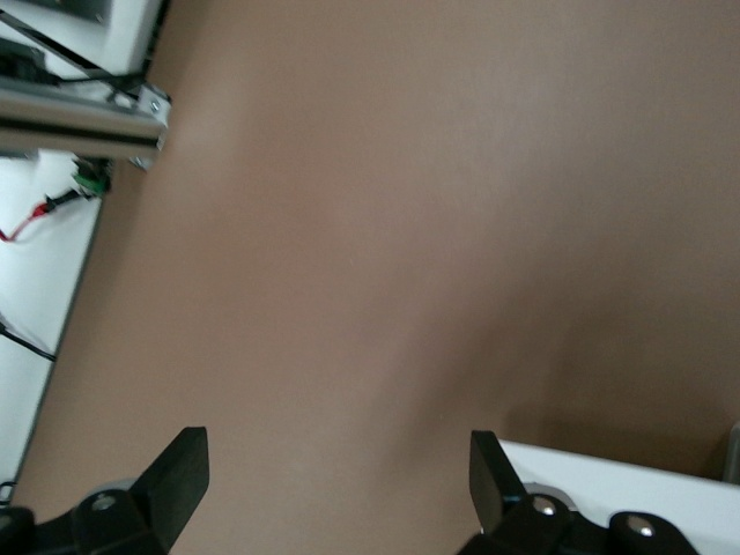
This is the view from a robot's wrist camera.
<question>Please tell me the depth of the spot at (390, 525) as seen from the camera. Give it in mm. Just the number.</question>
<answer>448</answer>
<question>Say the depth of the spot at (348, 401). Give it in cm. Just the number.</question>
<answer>43.9</answer>
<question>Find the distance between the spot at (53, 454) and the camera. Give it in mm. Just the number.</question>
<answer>589</answer>
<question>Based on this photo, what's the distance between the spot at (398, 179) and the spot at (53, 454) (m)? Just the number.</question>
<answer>0.585</answer>
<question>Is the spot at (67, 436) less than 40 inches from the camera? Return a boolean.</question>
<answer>True</answer>
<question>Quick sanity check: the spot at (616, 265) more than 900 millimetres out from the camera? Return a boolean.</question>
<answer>False</answer>
